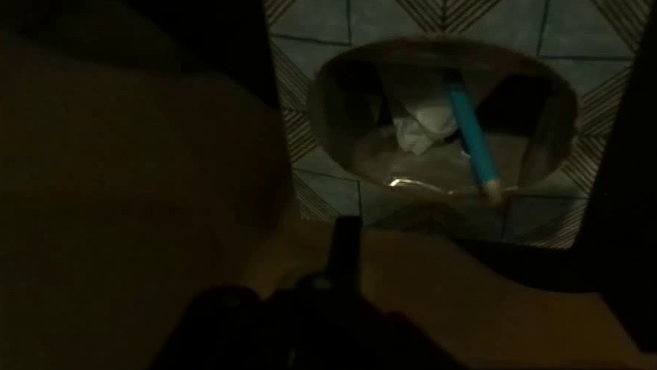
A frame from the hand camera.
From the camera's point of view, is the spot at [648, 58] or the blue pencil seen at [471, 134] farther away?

the spot at [648, 58]

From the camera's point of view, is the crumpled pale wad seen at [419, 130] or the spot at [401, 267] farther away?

the spot at [401, 267]

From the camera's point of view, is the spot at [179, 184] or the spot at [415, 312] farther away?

the spot at [415, 312]

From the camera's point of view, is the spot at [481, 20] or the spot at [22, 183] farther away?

the spot at [22, 183]

